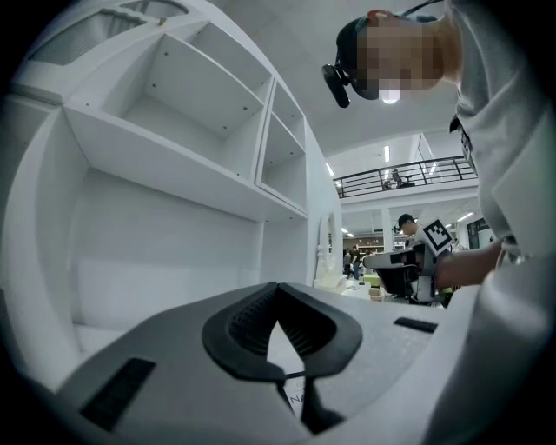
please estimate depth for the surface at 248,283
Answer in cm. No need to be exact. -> Around 56 centimetres.
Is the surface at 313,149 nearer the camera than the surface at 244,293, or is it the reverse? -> The surface at 244,293.
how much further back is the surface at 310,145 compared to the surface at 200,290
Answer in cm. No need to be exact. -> Around 96 centimetres.
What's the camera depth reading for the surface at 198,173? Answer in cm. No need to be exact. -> Around 23 centimetres.
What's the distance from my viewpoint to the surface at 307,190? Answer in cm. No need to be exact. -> Around 53 centimetres.
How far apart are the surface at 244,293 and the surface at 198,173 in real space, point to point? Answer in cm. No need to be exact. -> Around 25 centimetres.
